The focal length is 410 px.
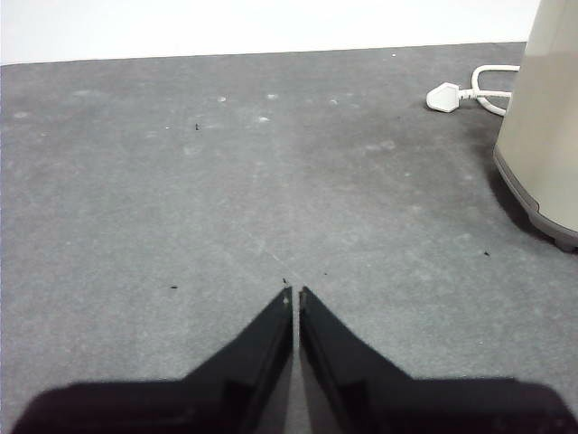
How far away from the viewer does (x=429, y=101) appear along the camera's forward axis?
0.50 m

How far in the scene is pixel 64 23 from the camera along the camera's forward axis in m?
0.63

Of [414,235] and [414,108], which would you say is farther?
[414,108]

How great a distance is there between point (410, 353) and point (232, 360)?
0.17 meters

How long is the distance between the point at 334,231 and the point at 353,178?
0.261ft

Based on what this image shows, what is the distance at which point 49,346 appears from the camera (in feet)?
0.78

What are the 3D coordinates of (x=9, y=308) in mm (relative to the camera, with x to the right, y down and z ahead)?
(-180, 57, 258)

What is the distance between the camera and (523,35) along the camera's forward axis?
73.2 cm

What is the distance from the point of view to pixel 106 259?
292 mm

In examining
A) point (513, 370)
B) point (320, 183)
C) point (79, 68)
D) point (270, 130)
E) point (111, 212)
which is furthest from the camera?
point (79, 68)

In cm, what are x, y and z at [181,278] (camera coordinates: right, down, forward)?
(-7.8, 4.2, 27.8)

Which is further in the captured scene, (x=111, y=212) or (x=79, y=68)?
(x=79, y=68)

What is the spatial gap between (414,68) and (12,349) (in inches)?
23.51

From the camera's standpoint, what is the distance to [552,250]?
0.30 meters

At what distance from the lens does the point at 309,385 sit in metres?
0.11

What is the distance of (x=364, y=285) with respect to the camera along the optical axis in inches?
10.71

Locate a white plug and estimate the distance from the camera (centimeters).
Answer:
(445, 95), 49.8 centimeters

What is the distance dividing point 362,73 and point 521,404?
60.4 cm
